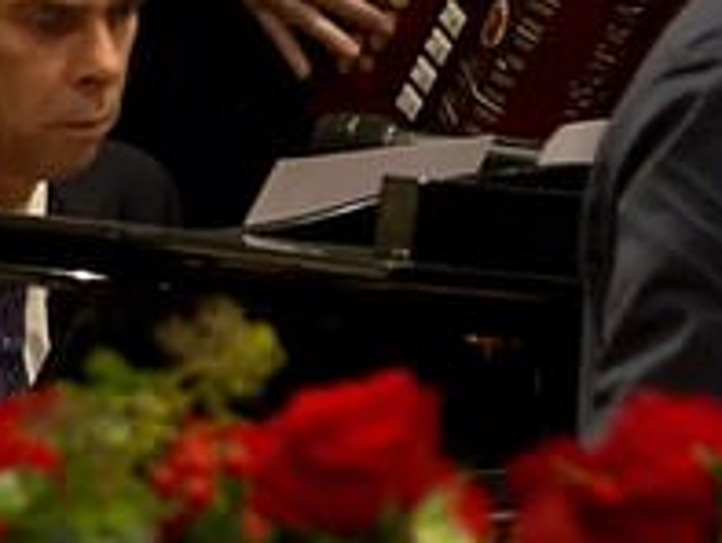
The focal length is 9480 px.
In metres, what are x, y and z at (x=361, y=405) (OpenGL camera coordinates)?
(0.00, -0.05, -3.46)

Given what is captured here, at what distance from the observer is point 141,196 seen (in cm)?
836

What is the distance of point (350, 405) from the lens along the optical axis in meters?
3.46

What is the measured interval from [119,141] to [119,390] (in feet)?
17.5

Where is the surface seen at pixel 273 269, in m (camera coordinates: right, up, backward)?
(-0.06, 0.00, -6.81)

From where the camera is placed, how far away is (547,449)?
3643mm

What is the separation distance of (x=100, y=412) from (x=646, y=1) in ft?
15.1

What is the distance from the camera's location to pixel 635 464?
353 cm

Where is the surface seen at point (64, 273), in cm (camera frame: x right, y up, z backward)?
(-22, 0, -695)

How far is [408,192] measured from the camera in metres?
6.77

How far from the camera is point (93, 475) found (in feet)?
11.5

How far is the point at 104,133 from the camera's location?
8201mm

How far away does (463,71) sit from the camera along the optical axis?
8.36 meters

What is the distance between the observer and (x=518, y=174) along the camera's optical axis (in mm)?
7035

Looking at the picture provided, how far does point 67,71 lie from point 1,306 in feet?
0.98

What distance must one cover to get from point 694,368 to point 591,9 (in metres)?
2.20
